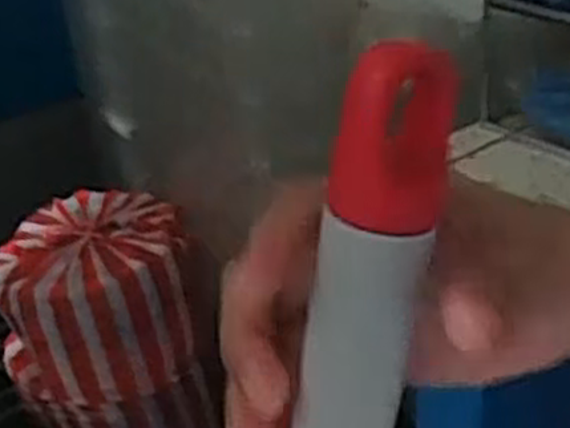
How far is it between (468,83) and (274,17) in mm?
304

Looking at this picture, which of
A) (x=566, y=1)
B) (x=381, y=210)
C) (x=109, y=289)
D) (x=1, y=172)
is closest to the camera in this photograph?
(x=381, y=210)

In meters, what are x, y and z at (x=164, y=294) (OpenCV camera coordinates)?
(-0.193, 0.128, 1.586)

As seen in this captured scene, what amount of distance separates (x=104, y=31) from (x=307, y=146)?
0.455 m

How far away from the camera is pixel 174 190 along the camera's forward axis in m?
1.712

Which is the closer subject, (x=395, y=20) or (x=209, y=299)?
(x=395, y=20)

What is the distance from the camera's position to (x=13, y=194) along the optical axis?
2.099m

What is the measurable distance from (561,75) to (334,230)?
36.81 inches

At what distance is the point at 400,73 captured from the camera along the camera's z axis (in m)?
0.236

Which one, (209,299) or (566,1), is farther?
(209,299)

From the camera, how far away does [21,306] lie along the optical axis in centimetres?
158.5

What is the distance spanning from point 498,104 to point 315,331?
95.1 centimetres

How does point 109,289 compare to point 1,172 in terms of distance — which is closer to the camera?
point 109,289

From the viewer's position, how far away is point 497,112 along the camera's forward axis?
117.8cm

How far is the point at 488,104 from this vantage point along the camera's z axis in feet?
3.836

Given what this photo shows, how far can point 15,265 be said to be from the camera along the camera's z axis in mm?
1594

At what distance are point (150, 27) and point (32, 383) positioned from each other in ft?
1.995

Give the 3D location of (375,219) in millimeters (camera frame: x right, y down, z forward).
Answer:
(23, 1, 250)

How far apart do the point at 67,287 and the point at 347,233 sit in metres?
1.347

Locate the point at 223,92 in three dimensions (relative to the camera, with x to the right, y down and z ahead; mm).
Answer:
(-85, -170, 1382)

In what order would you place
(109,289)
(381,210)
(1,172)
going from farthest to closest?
(1,172) → (109,289) → (381,210)

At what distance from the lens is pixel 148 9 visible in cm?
149.2

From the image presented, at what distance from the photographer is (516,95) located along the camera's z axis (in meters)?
1.158
